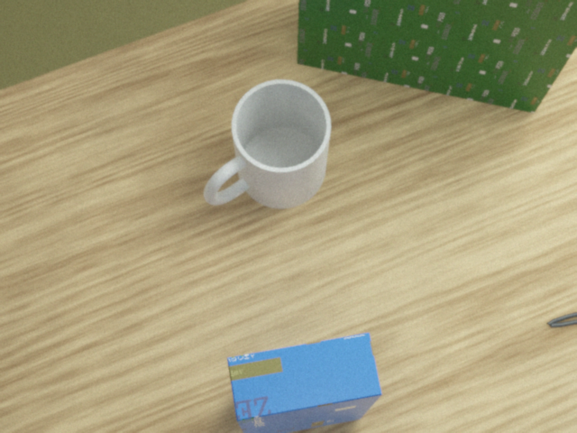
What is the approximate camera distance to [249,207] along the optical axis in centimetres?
79.5

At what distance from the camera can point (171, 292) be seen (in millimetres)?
775

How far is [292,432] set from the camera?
29.32 inches

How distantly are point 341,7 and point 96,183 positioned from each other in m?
0.25

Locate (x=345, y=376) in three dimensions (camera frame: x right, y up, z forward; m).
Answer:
(0.034, -0.096, 0.583)

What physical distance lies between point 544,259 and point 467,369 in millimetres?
110

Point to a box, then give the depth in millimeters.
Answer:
(305,385), 581 millimeters

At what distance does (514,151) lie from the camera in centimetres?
81.0

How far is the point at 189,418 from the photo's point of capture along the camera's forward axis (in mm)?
747

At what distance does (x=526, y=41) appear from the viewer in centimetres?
70.9

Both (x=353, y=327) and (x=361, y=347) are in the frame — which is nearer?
(x=361, y=347)

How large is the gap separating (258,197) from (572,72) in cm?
29.1

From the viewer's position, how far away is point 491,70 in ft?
2.50

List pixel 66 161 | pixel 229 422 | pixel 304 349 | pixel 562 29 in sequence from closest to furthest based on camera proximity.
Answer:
pixel 304 349
pixel 562 29
pixel 229 422
pixel 66 161

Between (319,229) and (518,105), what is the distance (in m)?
0.20

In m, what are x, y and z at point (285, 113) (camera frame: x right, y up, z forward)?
(-0.003, 0.083, 0.782)

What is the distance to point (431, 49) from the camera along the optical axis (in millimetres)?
752

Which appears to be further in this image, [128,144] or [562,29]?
[128,144]
